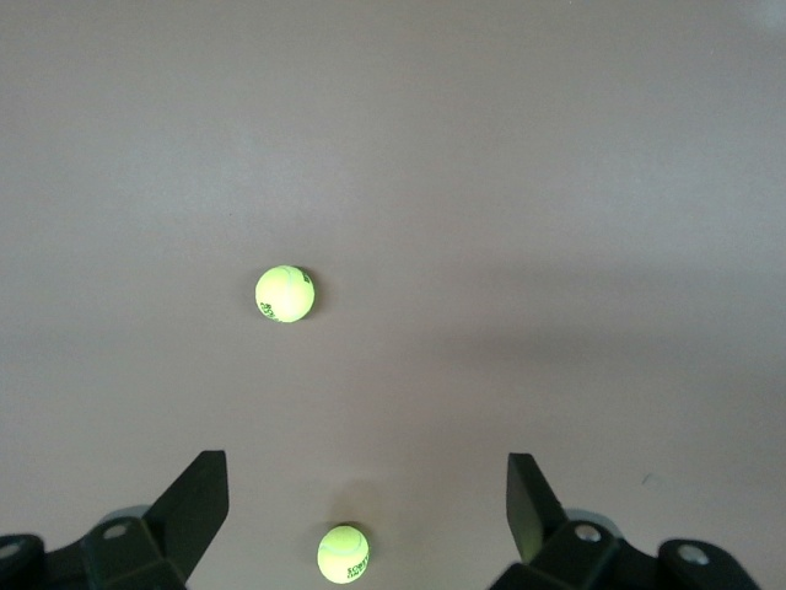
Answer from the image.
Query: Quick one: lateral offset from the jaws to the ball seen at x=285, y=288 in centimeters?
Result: About 11.8cm left.
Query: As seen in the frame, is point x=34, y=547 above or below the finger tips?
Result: In the frame, point x=34, y=547 is below the finger tips.
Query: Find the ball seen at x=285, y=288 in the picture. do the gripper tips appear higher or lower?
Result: In the picture, the gripper tips appear lower than the ball seen at x=285, y=288.
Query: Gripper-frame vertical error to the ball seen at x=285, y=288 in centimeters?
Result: Go 4.2cm up.
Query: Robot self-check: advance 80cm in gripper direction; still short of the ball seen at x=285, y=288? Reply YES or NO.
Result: NO.
